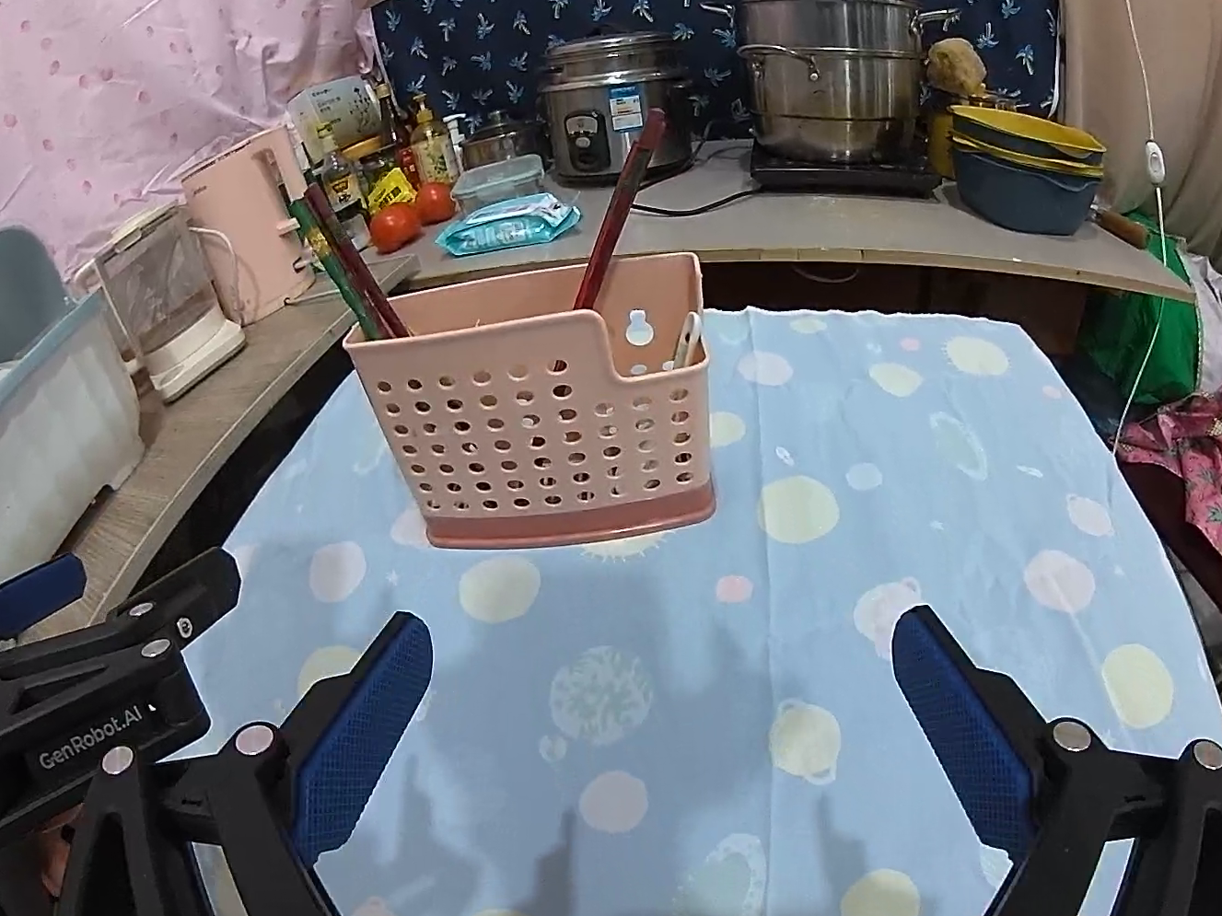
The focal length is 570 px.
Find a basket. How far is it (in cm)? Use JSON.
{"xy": [518, 432], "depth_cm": 28.6}
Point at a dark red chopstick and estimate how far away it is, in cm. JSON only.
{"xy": [636, 161], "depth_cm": 25.3}
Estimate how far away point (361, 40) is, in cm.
88.7
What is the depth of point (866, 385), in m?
0.421
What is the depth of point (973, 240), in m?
0.586
